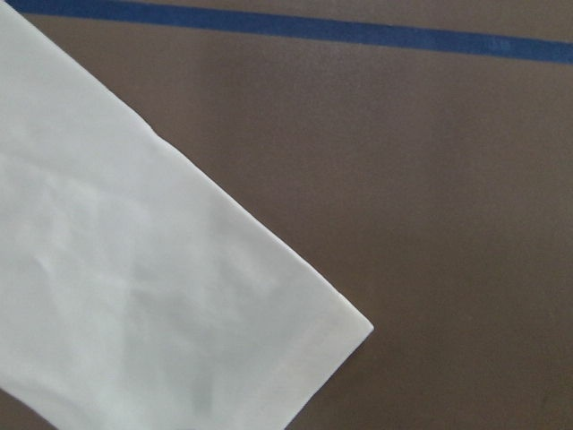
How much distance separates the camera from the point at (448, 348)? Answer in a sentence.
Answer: It's about 17.4 centimeters away.
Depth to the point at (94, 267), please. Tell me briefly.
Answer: Close to 18.0 centimeters.
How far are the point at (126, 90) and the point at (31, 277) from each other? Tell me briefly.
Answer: Estimated: 9.2 centimeters.
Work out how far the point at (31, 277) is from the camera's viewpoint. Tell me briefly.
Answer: About 18.1 centimeters from the camera.
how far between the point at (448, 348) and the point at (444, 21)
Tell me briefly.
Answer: Looks like 14.4 centimeters.
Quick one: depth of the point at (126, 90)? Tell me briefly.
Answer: Looks like 18.8 centimeters.
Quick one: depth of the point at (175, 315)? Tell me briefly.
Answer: Somewhere near 17.7 centimeters.
